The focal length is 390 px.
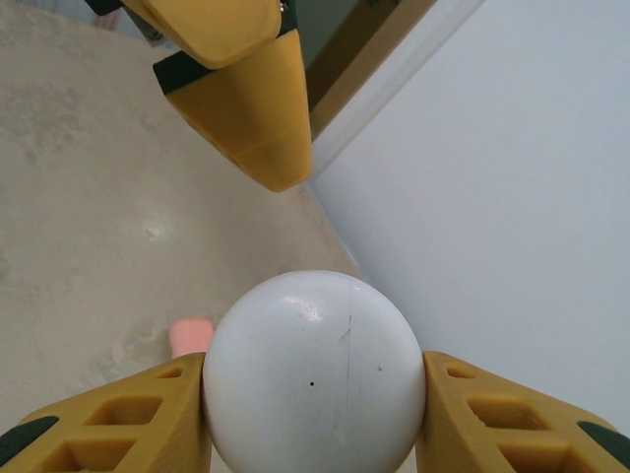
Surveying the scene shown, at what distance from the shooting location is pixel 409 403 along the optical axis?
77mm

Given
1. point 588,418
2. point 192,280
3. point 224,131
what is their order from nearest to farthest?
1. point 588,418
2. point 224,131
3. point 192,280

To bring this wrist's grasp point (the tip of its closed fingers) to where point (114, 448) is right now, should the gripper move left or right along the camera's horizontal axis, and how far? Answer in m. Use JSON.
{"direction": "left", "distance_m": 0.032}

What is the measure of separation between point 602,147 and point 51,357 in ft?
2.116

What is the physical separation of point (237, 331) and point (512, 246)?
1.903 ft

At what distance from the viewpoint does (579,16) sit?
0.496m

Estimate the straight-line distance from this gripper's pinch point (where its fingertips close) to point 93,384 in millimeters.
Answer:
301

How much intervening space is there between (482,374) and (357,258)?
677 millimetres

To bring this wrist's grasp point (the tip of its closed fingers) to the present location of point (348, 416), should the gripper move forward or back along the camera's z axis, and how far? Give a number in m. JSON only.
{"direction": "back", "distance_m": 0.020}

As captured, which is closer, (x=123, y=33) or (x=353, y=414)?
(x=353, y=414)

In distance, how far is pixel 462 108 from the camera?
605 millimetres

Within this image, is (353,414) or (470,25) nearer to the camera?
(353,414)

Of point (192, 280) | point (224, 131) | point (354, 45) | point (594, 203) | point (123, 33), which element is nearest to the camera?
point (224, 131)

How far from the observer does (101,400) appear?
0.070 meters

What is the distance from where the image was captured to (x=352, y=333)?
7.8 cm

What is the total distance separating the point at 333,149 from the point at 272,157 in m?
0.675

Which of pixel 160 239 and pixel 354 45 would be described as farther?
pixel 354 45

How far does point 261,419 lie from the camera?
0.241 ft

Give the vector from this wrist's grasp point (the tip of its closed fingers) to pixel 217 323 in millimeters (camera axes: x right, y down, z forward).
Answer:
(-109, 60, 325)

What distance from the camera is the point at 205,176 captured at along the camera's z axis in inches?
21.30

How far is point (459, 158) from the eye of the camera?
613mm

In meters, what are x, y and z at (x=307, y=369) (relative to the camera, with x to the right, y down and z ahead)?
(-0.002, 0.026, 0.076)

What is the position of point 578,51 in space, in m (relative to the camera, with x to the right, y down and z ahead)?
(0.343, -0.240, 0.498)

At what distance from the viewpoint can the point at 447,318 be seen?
25.49 inches

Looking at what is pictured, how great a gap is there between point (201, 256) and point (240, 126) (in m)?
0.374

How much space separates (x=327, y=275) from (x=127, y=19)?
0.762 metres

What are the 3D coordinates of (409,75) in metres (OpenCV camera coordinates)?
(0.161, -0.275, 0.659)
